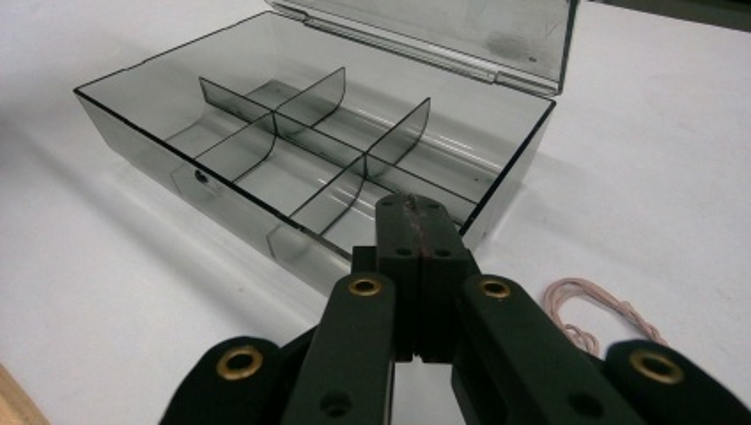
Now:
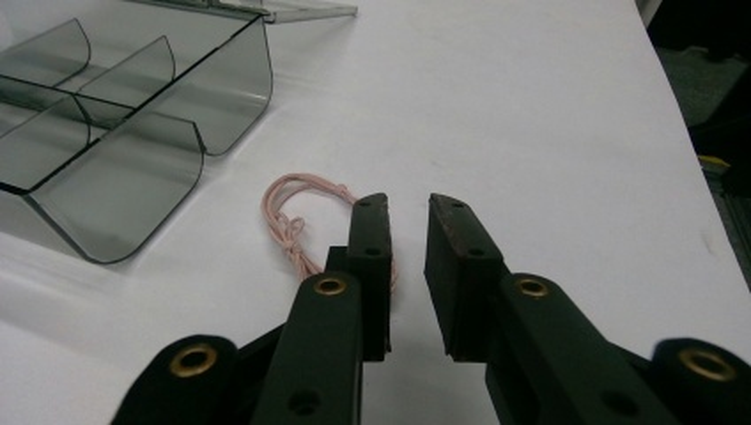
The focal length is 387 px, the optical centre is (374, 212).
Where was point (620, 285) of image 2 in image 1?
out of view
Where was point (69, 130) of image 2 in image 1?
[349, 182]
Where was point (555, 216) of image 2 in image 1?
out of view
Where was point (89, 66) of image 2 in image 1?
[340, 108]
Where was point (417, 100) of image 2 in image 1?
[679, 204]
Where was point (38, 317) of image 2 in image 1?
hidden
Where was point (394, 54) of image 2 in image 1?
[638, 140]
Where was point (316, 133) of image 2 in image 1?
[574, 226]
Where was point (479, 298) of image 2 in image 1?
on the gripper
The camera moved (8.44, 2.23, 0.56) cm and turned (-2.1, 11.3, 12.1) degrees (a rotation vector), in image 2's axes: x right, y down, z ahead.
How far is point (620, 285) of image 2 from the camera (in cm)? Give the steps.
Match in image 1: out of view, so can't triangulate
Depth by eye ≈ 13.5 cm
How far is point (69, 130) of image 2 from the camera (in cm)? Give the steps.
Match in image 1: (349, 182)
Lens distortion: small
Without the rotation = (349, 182) rotated by (2.1, -11.3, -12.1) degrees = (263, 181)
Parallax in x = 263 − 69 = 194 px
Pixels from centre = 263 − 374 = -111 px
Depth = (focal length × move right − pixels from centre × move ahead) ÷ parallax = (387 × 8.44 − (-111) × 0.56) ÷ 194 = (3266.28 − (-62.16)) ÷ 194 = 3328.44 ÷ 194 = 17.2 cm
